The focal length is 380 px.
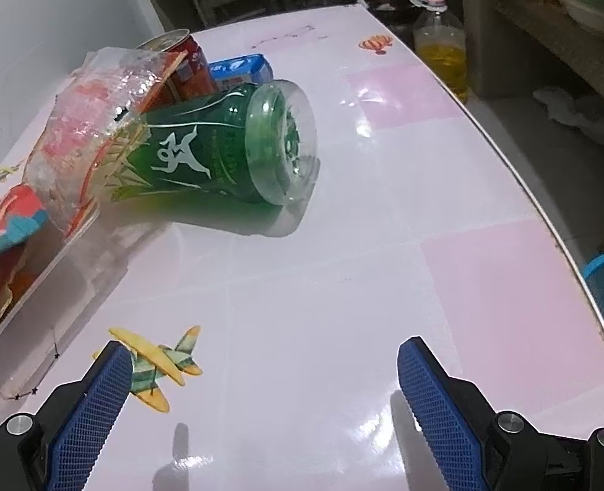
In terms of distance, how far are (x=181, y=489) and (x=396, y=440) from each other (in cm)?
9.4

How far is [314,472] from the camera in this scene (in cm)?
13.2

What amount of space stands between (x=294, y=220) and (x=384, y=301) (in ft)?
0.247

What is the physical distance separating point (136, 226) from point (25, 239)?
0.288 ft

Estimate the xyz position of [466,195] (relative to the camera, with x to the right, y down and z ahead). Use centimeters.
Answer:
(9.6, -2.9, 20.6)

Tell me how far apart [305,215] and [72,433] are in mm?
176

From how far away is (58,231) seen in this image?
0.204 metres

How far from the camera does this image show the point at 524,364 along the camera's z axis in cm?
14.0

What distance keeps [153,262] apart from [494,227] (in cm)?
20.2

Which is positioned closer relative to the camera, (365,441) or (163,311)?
(365,441)

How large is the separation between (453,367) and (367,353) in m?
0.039

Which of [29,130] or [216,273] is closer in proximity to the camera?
[216,273]

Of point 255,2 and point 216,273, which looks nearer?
point 216,273

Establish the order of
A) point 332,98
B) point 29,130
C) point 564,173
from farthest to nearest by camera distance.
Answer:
point 564,173 > point 29,130 > point 332,98

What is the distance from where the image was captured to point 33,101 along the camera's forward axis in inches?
22.07

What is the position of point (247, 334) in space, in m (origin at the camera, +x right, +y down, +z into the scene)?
(-0.026, 0.043, 0.180)

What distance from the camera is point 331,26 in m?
0.421

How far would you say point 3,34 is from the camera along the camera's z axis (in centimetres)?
46.1

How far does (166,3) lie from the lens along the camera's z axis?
1.136 m

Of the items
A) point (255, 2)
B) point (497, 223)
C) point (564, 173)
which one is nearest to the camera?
point (497, 223)

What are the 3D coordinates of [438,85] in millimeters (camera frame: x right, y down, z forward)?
(116, -133, 285)

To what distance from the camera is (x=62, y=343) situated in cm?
20.0

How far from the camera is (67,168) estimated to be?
0.200 m
